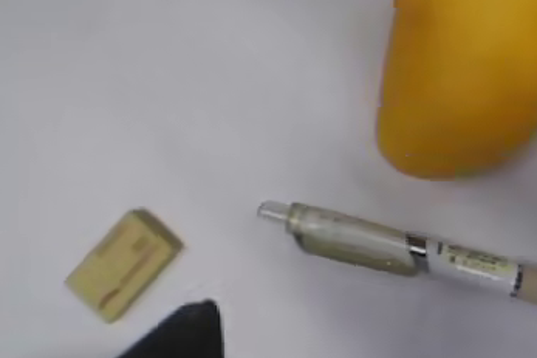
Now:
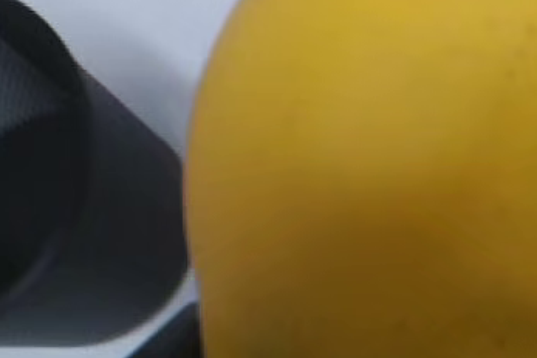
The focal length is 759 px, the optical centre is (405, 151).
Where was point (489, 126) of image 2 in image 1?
out of view
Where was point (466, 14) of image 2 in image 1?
out of view
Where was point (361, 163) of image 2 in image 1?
out of view
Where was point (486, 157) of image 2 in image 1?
out of view
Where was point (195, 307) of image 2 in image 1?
on the gripper
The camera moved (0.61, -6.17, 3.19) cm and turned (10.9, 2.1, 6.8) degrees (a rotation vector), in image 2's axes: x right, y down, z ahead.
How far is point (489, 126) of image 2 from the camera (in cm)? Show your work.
Match in image 1: out of view, so can't triangulate
Estimated depth ≈ 7.7 cm
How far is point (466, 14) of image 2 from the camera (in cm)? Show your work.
Match in image 1: out of view, so can't triangulate
Estimated depth ≈ 7.7 cm
